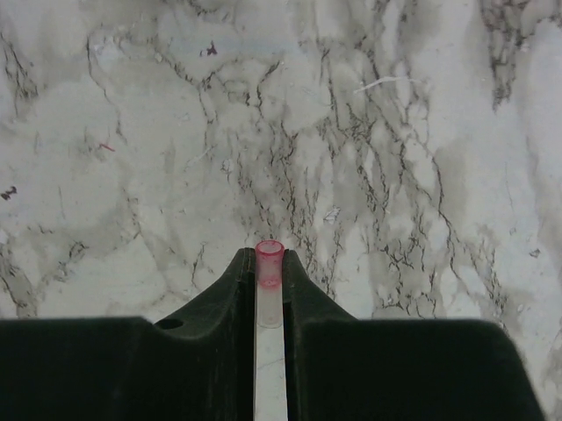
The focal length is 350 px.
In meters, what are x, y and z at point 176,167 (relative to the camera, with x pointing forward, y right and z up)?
(0.195, -0.061, 0.026)

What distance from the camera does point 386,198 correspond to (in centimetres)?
21.2

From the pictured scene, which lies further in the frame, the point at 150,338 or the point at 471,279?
the point at 471,279

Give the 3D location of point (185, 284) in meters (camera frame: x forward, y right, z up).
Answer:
(0.212, -0.061, -0.044)

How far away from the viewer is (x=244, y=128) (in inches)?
7.64

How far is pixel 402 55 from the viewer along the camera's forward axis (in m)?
0.19

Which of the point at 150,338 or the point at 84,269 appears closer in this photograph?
the point at 150,338

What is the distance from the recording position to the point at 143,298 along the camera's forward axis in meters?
0.21

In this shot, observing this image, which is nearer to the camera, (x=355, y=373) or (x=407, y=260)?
(x=355, y=373)

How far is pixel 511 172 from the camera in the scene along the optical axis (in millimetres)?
217

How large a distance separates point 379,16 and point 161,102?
12.9 centimetres

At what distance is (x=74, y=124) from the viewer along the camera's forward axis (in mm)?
184

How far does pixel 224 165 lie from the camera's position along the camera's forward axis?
198mm

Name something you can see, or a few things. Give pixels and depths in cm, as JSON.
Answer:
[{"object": "pink cap", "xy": [270, 263], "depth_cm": 13.9}]

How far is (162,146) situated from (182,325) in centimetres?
14.4

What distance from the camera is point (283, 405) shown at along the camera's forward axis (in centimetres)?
24.1

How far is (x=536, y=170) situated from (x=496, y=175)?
28 millimetres
